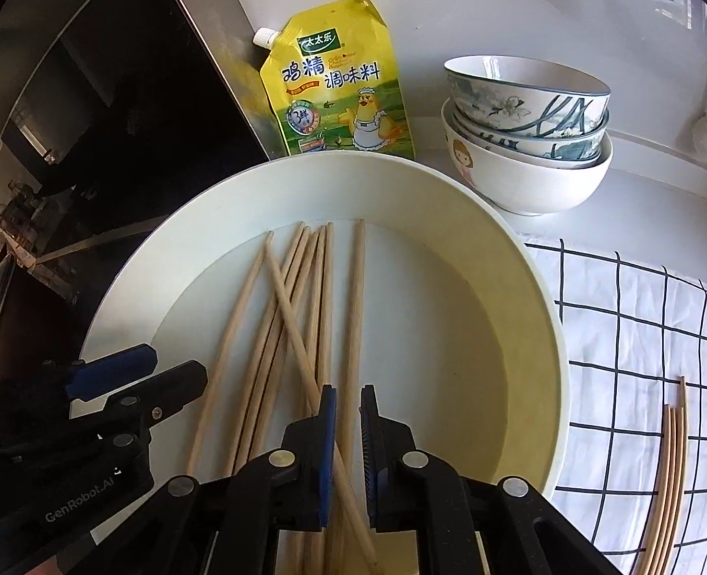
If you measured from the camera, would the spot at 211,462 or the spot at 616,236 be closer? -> spot at 211,462
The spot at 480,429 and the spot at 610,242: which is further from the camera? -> spot at 610,242
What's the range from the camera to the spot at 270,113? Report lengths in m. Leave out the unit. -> 0.278
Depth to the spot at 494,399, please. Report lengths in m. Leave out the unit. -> 0.148
